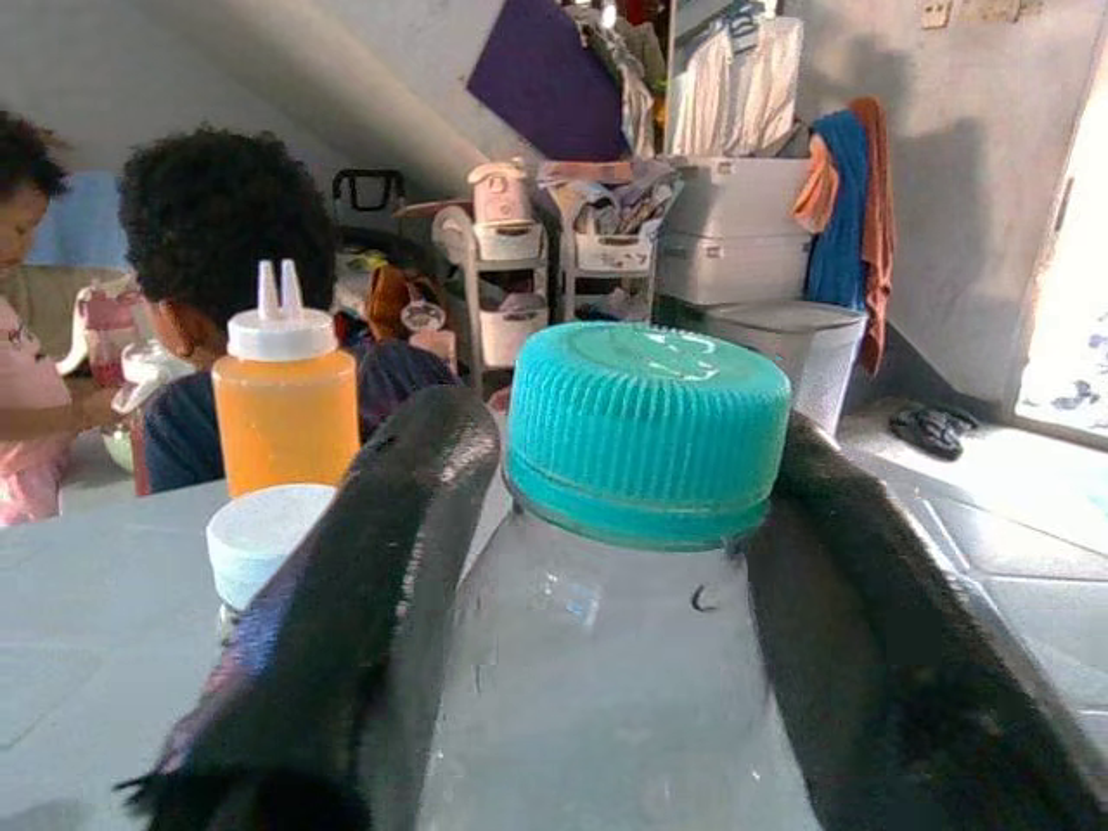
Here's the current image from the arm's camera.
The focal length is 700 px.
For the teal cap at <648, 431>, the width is 29 millimeters.
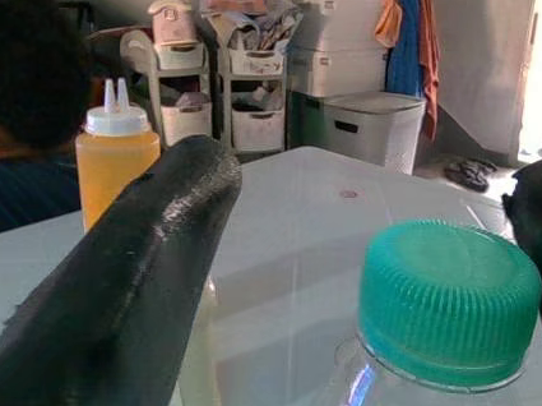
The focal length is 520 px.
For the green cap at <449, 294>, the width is 27 millimeters.
